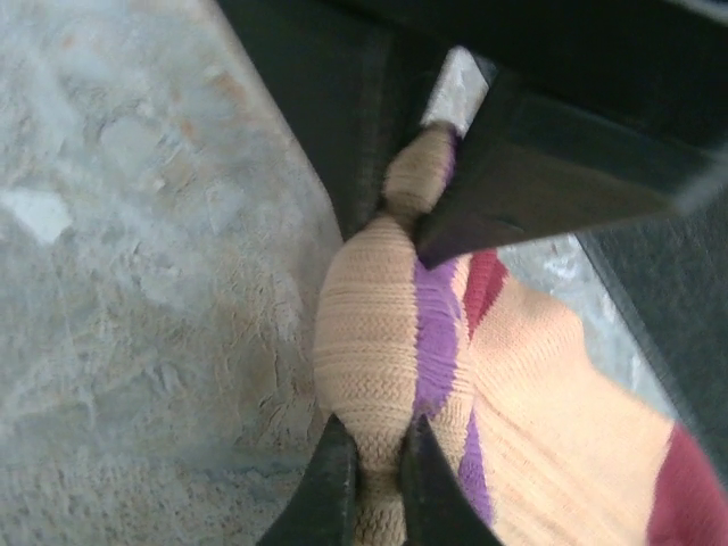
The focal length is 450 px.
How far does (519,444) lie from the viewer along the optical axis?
135 millimetres

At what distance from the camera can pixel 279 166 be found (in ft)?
0.391

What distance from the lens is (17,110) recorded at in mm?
85

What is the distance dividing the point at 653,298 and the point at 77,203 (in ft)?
0.779

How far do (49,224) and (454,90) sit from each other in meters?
0.155

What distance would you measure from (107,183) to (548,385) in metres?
0.137

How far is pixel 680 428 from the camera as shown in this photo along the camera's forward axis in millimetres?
185

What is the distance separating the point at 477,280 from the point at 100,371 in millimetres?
99

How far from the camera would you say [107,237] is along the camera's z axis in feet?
0.291

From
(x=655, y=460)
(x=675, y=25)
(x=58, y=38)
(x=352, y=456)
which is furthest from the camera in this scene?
(x=655, y=460)

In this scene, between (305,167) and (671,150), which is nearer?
(671,150)

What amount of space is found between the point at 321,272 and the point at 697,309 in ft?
0.618

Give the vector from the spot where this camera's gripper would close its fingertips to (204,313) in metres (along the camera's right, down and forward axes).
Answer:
(-0.038, -0.026, 0.002)

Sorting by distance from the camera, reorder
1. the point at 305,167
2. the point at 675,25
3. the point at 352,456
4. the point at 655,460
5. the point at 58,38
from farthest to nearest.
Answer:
the point at 655,460 → the point at 305,167 → the point at 58,38 → the point at 352,456 → the point at 675,25

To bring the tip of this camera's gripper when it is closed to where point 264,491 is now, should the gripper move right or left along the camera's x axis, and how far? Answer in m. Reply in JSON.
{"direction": "left", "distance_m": 0.024}

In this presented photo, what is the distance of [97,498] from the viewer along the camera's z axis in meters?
0.077

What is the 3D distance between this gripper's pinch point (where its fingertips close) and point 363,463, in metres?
0.018

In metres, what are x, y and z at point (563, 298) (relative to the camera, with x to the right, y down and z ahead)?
(0.086, 0.011, 0.196)

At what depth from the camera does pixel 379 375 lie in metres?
0.081

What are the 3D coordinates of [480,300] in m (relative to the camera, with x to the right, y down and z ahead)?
(0.034, 0.008, 0.136)

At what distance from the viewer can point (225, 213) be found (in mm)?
106

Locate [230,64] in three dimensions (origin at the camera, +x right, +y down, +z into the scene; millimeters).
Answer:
(-37, -56, 118)

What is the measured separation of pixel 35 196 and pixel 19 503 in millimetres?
53

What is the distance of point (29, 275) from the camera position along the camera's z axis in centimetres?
7.9

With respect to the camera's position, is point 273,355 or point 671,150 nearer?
point 671,150

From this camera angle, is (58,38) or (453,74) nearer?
(58,38)

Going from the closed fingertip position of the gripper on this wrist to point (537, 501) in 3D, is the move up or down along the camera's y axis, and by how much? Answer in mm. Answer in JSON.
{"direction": "down", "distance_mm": 35}
